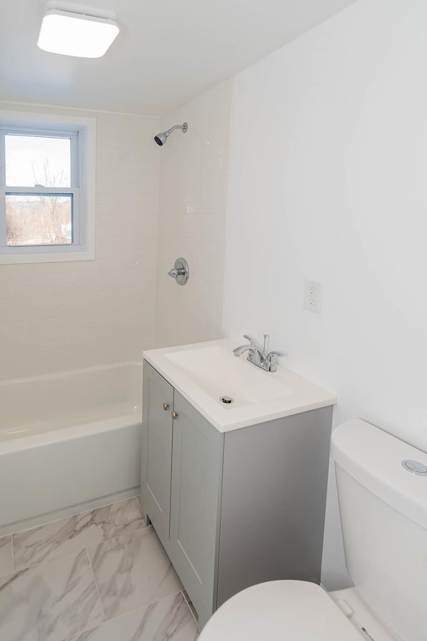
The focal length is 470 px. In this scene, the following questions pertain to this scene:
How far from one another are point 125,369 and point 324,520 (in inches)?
78.1

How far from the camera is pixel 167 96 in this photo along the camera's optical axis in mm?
2650

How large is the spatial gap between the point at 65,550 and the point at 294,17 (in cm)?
235

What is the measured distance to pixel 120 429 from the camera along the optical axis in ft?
7.94

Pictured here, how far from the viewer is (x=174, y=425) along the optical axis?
1879 mm

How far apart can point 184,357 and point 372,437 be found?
99 cm

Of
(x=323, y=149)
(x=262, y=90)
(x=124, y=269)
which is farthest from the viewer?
(x=124, y=269)

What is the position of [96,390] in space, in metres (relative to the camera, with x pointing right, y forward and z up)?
(-0.83, 3.33, -0.50)

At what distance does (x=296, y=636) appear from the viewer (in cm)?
117

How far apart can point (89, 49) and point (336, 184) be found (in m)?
1.04

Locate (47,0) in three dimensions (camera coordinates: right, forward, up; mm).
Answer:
(-536, 1553, 1034)

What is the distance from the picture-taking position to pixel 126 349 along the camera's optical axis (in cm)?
347

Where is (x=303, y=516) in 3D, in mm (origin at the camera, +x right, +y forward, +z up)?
(335, 1735, -732)

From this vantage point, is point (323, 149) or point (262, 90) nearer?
point (323, 149)

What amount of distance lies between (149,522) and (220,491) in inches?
38.5

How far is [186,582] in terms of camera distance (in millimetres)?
1811

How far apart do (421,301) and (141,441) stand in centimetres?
162

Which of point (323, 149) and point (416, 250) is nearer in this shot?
point (416, 250)

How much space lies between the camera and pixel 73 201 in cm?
323

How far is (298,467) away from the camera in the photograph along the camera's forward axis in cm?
168

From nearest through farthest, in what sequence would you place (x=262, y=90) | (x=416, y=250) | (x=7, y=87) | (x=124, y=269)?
(x=416, y=250), (x=262, y=90), (x=7, y=87), (x=124, y=269)

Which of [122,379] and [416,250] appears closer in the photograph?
[416,250]

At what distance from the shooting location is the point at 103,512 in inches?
95.3
